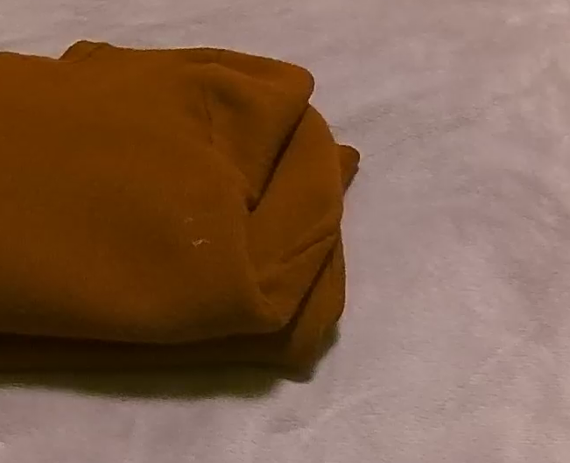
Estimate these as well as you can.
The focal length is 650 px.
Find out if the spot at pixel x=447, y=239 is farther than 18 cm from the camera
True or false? True
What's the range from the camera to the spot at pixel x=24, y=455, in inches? 10.0 in from the camera.
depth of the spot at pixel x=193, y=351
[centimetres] About 28.6 cm from the camera.
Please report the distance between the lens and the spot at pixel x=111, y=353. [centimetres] Approximately 28.6 cm.
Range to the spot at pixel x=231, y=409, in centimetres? Depth: 27.4 cm.
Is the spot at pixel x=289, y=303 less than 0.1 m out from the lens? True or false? False
